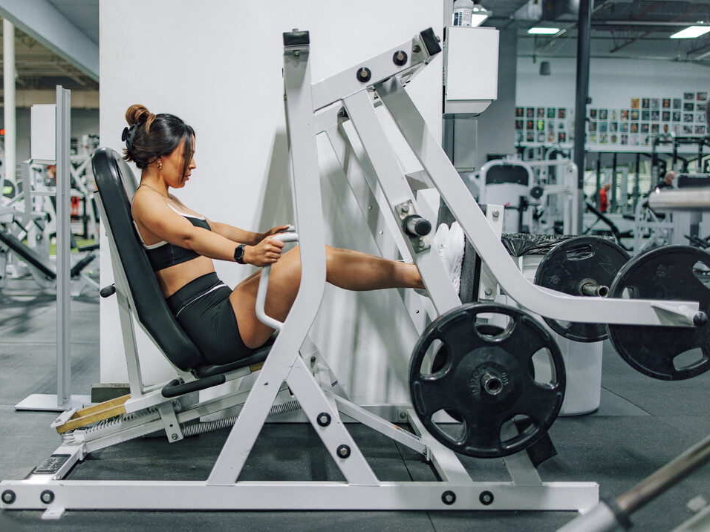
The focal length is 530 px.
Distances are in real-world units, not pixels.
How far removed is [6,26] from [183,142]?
361 inches

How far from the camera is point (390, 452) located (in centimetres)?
194

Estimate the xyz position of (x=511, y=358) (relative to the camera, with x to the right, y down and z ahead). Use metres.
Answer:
(0.40, 0.24, 1.37)

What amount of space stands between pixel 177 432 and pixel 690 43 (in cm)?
1339

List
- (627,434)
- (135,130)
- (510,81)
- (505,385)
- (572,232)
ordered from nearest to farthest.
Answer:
(505,385) → (135,130) → (627,434) → (572,232) → (510,81)

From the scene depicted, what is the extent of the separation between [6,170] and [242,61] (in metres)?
9.01

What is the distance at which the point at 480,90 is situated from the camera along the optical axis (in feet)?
6.96

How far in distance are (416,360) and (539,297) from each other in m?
0.39

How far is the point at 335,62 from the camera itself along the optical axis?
86.0 inches

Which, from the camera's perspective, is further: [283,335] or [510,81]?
[510,81]

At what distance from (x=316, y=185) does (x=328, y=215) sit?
820mm

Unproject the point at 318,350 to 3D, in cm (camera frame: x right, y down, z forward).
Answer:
(-14, 33, 206)

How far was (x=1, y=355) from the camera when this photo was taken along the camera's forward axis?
3287 mm

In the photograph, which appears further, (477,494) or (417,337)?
(417,337)

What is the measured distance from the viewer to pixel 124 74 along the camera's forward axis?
216cm

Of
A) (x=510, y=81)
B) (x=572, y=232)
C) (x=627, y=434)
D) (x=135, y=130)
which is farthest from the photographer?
(x=510, y=81)

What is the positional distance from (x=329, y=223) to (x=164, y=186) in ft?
2.32

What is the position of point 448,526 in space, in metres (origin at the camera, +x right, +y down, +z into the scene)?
(0.26, 0.71, 1.46)

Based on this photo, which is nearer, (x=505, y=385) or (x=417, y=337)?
(x=505, y=385)

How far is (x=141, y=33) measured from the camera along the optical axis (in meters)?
2.15

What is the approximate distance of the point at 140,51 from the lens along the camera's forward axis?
215cm

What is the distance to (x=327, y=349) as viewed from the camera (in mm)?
2271

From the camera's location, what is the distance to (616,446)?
78.9 inches
